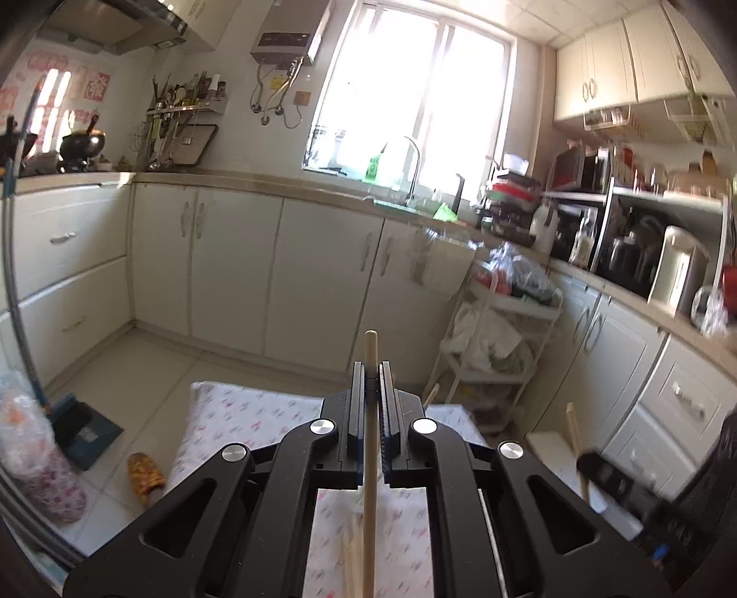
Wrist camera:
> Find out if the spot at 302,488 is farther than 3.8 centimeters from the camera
yes
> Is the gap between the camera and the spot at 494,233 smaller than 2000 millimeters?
yes
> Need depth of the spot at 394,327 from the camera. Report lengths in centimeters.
112.1 centimeters
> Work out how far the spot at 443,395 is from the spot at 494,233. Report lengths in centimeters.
68.3 centimeters
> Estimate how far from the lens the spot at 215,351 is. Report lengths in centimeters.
115.7 centimeters
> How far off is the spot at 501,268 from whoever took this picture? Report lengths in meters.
0.877 meters
